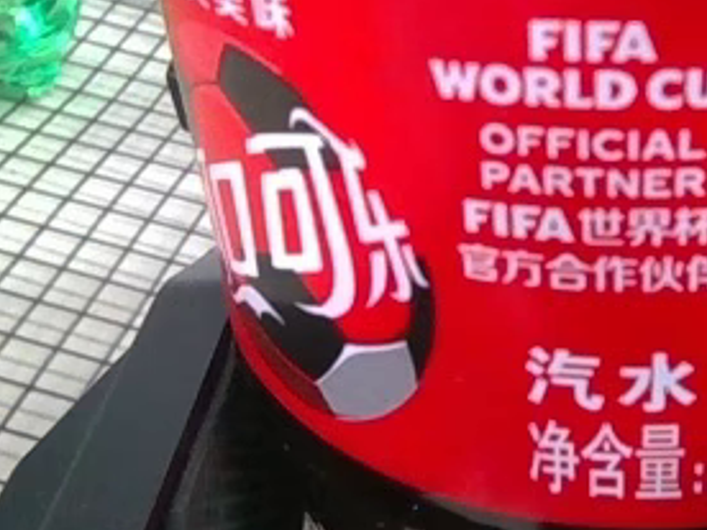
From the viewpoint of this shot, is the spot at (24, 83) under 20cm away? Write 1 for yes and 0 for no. 0
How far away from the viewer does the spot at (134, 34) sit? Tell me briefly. Somewhere near 38.1cm.
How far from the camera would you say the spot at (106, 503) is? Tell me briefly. Roughly 6.5cm from the viewpoint.
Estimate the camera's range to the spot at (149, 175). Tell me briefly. Close to 32.8cm.
